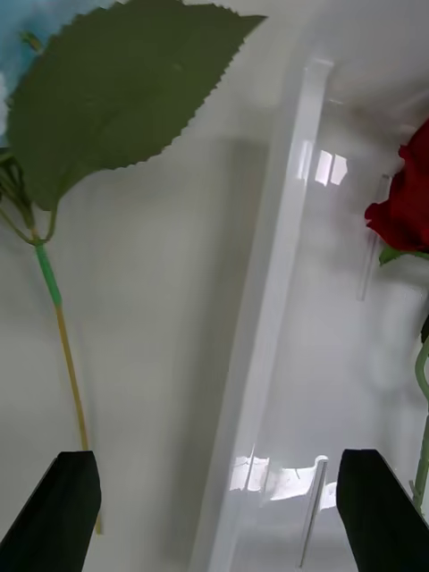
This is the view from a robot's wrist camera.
By what amount is the point at <141, 516> deeper than the red flower located at <407, 205>, in mm? If something is missing from the image, reply "null".

approximately 37 mm

ok so the point at <278, 21> and the point at <274, 217>, which one is further away from the camera in this shot

the point at <278, 21>

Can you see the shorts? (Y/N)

N

